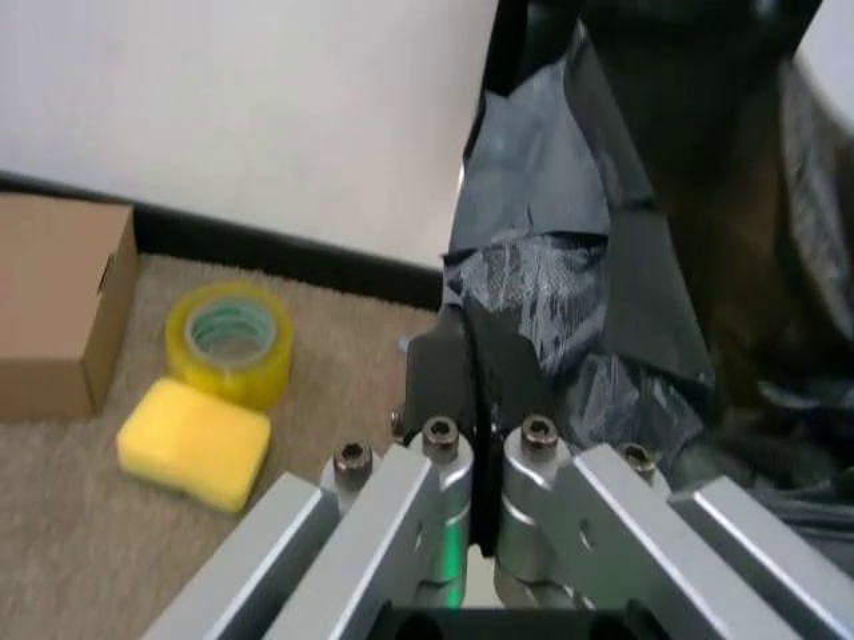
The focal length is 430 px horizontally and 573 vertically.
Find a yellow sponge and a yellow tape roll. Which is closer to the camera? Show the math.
Yellow sponge: at (194, 443), depth ≈ 37.3 cm
Yellow tape roll: at (230, 332), depth ≈ 47.6 cm
Comparison: 37.3 < 47.6
Closer to the camera: yellow sponge
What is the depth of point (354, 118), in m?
0.49
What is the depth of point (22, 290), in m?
0.38
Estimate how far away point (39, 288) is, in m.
0.38
